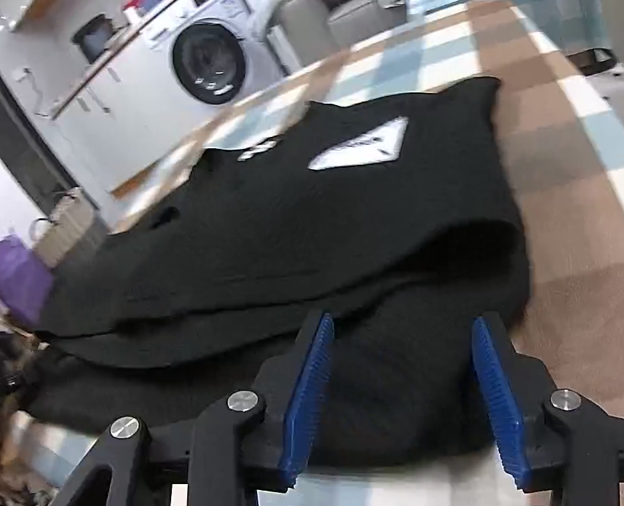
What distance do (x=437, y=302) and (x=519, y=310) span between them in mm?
38

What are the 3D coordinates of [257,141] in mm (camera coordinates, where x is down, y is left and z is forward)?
(-158, 82, 573)

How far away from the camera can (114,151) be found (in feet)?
10.940

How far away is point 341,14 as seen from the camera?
6.058 feet

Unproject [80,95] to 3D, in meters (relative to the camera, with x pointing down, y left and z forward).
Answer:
(-1.297, 2.114, 3.011)

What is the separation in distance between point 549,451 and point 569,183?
0.634ft

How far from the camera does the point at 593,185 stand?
19.0 centimetres

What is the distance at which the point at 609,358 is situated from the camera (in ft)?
0.427

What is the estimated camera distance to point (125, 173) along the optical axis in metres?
3.497

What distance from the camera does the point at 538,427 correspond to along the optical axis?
6.7 cm

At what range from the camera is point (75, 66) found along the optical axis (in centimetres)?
308.6

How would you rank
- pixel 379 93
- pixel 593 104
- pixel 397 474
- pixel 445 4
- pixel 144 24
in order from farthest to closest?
pixel 144 24 → pixel 445 4 → pixel 379 93 → pixel 593 104 → pixel 397 474

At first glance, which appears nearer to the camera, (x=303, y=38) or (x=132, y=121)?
(x=303, y=38)

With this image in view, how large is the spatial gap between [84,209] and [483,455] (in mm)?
2064

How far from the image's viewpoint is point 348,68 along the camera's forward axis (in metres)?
0.605

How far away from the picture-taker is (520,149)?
0.246 meters

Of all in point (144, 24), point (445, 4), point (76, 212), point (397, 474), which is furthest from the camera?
point (144, 24)

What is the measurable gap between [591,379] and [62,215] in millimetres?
2003

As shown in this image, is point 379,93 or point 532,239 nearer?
point 532,239

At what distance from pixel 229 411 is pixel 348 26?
215.4cm

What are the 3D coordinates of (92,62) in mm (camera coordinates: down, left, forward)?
(-1509, 1939, 2822)

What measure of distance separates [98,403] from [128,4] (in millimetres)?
3221

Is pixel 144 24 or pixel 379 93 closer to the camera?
pixel 379 93
